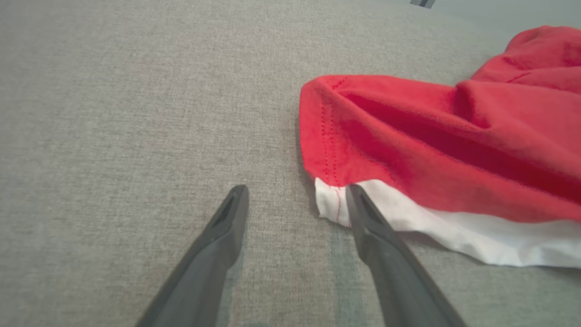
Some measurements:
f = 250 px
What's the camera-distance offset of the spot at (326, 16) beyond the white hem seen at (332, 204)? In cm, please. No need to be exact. 12
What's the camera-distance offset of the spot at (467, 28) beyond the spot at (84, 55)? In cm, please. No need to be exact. 13
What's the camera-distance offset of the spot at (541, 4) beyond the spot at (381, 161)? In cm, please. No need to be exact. 46
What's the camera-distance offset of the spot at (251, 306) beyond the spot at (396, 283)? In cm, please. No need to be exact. 3
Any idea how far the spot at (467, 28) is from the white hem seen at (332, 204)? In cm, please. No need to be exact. 33
